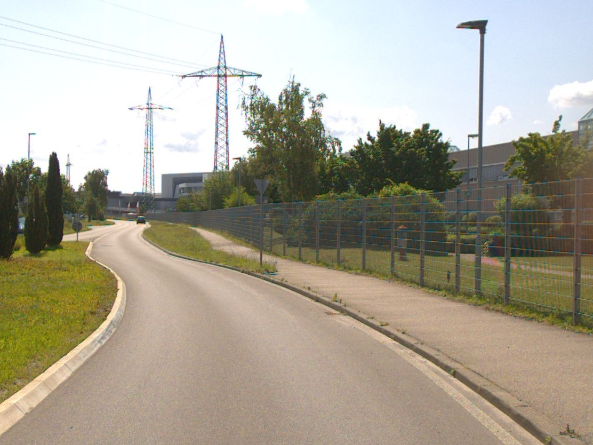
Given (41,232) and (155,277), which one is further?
(41,232)

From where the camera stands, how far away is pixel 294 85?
47.5 m

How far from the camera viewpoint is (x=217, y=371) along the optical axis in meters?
9.19

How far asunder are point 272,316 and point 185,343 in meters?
3.80

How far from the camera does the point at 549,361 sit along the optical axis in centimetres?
955

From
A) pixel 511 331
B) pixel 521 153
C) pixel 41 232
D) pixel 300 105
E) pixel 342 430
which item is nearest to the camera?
pixel 342 430

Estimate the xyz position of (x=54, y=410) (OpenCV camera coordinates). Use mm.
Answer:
(-2024, 1493, 7089)

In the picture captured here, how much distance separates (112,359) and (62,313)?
3.92 m

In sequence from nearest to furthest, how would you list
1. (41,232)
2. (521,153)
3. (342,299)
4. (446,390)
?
(446,390)
(342,299)
(41,232)
(521,153)

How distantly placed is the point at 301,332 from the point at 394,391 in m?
4.48

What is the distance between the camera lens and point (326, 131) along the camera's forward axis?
167 ft

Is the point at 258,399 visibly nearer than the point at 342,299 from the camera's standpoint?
Yes

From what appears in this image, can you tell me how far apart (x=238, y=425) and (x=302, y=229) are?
992 inches

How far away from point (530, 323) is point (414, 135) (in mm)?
54869

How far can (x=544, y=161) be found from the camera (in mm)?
38145

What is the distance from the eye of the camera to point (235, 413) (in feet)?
23.6

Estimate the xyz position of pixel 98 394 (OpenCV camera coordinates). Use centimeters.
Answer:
(-184, 151, 789)

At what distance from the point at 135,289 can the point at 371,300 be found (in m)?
5.77

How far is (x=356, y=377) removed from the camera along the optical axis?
29.7ft

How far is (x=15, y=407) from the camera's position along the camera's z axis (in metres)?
6.72

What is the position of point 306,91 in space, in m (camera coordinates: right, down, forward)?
(0.55, -7.28, 50.41)

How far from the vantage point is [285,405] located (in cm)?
763

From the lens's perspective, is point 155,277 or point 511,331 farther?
point 155,277
